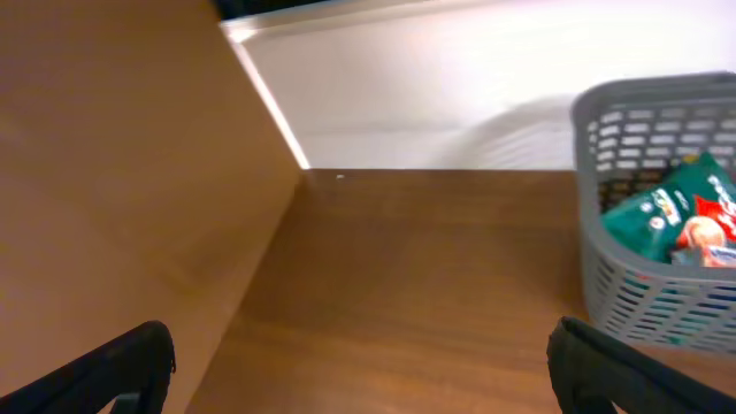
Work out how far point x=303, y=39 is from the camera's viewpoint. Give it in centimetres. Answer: Roughly 70.9 cm from the viewpoint.
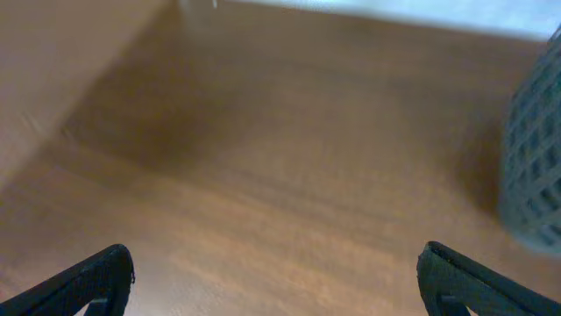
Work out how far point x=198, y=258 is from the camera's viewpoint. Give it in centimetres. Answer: Roughly 34.4 cm from the viewpoint.
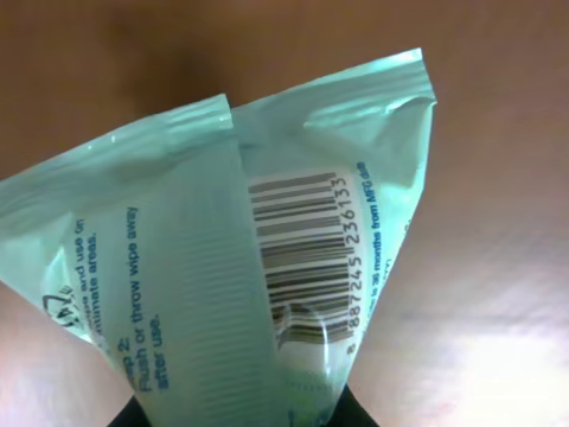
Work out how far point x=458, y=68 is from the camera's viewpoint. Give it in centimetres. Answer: Roughly 10.5 cm from the viewpoint.
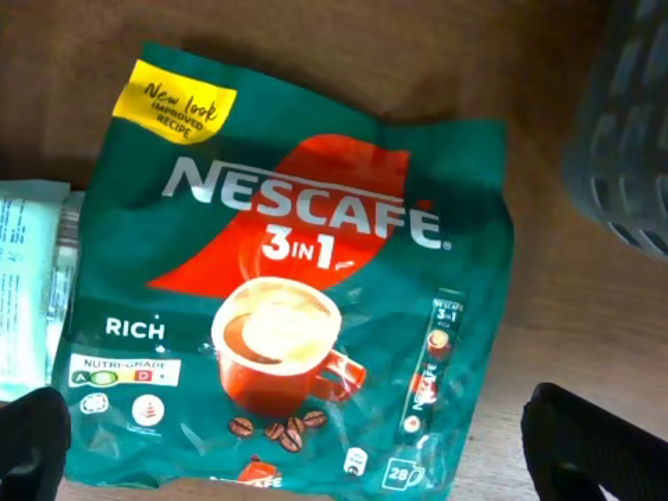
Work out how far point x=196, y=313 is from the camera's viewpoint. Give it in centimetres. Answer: Roughly 19.5 cm from the viewpoint.
